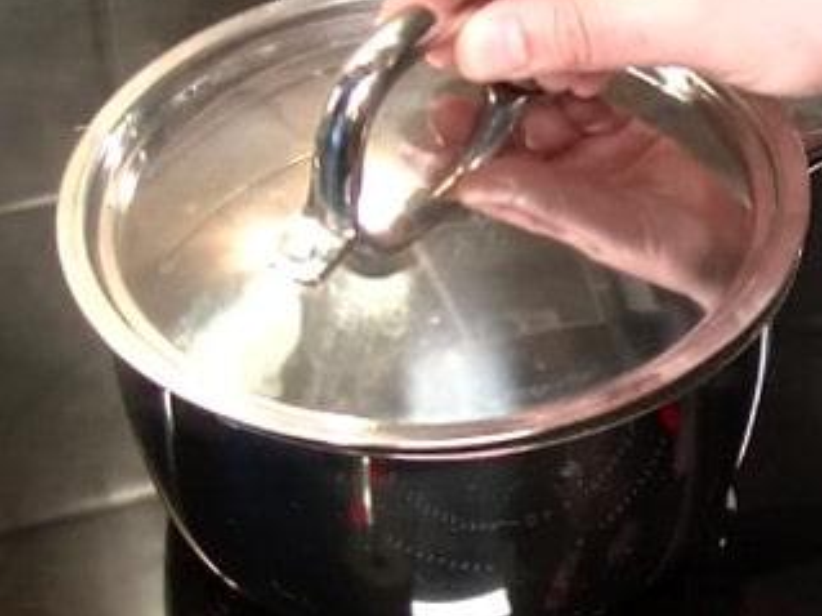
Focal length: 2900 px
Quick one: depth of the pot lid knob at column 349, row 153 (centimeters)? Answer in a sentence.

The distance from the camera to the pot lid knob at column 349, row 153 comes out to 69.4 centimetres.

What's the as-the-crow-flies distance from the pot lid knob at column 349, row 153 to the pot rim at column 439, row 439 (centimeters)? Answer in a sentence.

The pot lid knob at column 349, row 153 and the pot rim at column 439, row 439 sit about 8.2 centimetres from each other.

